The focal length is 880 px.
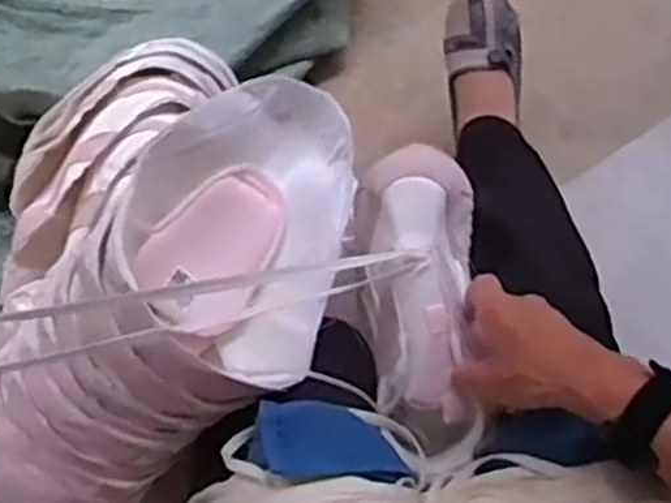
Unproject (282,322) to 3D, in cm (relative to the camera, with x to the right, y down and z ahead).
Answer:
(-3.9, 5.2, 64.1)

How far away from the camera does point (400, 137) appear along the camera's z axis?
3.736ft

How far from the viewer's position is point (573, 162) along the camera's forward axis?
111.9 cm

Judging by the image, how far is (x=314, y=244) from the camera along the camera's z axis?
0.645 metres

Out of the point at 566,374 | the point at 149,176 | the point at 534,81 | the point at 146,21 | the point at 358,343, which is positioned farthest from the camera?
the point at 534,81

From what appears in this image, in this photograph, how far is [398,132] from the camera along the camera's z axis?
1.137 metres

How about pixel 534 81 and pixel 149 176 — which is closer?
pixel 149 176

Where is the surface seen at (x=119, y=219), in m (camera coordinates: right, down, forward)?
(-0.144, -0.021, 0.585)

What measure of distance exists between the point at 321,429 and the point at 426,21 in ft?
2.463

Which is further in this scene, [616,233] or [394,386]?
[616,233]

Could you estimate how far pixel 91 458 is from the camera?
0.638 meters

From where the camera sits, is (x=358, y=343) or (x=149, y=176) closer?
(x=149, y=176)

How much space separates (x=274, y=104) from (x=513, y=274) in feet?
0.860

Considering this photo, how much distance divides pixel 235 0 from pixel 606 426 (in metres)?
0.704

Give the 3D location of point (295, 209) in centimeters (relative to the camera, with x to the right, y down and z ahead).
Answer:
(-3.0, -3.1, 65.2)

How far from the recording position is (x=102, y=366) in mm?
602

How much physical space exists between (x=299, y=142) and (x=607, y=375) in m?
0.274

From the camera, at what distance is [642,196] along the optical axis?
3.487 ft

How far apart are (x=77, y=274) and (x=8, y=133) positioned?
46.6 cm

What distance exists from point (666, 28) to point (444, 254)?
2.428ft

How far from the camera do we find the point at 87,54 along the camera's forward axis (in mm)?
999

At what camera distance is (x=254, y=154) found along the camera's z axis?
0.647m

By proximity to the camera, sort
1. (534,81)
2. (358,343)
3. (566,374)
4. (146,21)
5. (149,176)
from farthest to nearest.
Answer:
(534,81)
(146,21)
(358,343)
(149,176)
(566,374)
